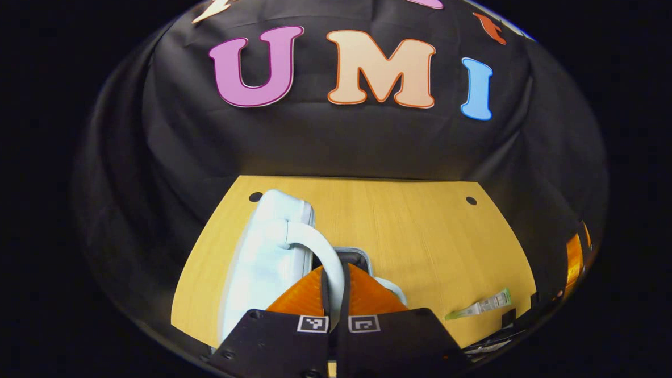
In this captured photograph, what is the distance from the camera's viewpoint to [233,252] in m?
0.398

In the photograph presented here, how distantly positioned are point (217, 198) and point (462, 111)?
1092 mm

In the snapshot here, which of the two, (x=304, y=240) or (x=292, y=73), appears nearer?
(x=304, y=240)

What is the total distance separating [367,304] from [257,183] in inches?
25.21

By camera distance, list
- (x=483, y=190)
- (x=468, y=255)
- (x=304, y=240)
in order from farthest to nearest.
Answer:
(x=483, y=190) → (x=468, y=255) → (x=304, y=240)

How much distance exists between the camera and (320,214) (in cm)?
51.9

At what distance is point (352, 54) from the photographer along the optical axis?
35.5 cm

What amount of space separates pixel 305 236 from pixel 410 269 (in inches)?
13.81

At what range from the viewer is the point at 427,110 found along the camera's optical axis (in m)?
0.458

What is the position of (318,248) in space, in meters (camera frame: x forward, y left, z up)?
(0.131, 0.014, -0.051)

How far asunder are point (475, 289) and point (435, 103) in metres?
0.609

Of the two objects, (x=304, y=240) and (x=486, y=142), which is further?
(x=486, y=142)

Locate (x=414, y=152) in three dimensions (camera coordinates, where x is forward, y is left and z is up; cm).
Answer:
(56.6, -26.8, 14.1)

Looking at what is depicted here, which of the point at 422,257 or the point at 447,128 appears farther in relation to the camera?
the point at 447,128

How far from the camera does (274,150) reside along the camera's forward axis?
0.581m

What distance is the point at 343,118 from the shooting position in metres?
0.491

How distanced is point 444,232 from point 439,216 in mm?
67

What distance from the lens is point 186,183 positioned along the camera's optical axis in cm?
64.3

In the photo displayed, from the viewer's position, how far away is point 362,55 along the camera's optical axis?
0.355 metres

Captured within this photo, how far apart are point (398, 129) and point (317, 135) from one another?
0.826ft

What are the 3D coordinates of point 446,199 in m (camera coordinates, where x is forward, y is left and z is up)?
(0.567, -0.395, -0.043)

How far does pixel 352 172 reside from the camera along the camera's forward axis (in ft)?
2.094

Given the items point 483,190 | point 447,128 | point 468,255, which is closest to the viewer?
point 468,255
